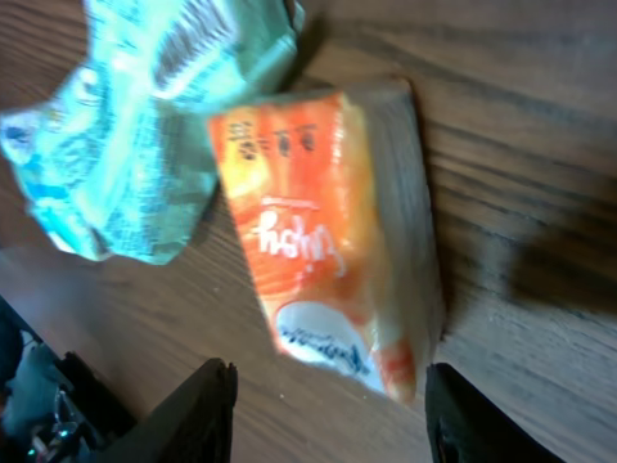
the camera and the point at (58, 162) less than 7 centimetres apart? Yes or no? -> No
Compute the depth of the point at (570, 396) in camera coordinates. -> 10.0 centimetres
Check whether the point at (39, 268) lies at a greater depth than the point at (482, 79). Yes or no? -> Yes
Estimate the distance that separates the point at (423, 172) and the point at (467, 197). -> 1.2 centimetres
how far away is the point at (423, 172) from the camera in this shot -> 10.0 centimetres
